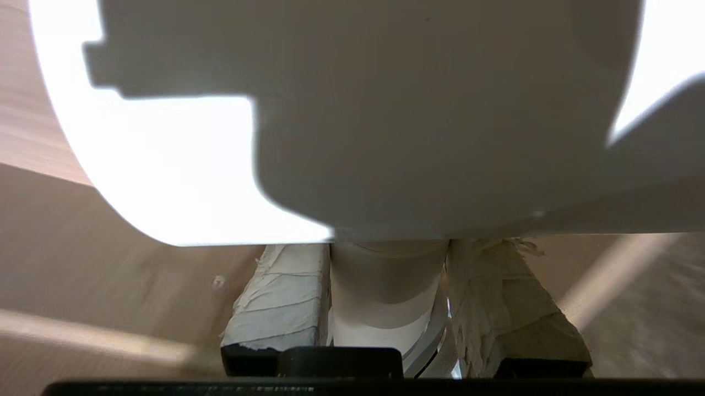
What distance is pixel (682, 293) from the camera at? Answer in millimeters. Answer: 223
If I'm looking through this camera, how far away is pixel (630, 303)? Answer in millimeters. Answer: 255
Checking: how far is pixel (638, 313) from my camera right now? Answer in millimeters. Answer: 247
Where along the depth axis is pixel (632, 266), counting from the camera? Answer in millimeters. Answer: 260
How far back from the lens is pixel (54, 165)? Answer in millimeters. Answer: 247
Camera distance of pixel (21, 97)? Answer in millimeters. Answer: 221
